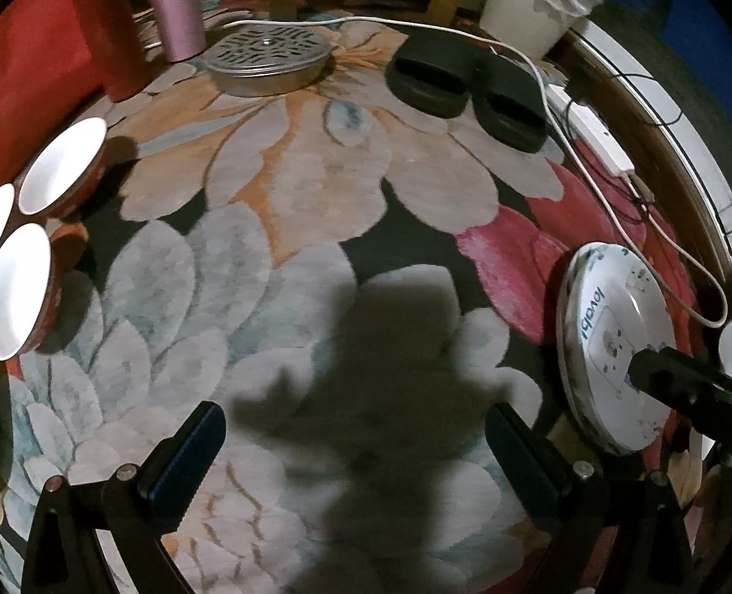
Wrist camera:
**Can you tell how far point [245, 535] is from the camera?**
145 mm.

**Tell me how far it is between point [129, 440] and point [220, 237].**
160 mm.

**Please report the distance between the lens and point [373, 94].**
284 mm.

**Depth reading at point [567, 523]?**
47 mm.

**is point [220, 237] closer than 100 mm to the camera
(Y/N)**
N.

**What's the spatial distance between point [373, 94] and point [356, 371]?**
279 mm.

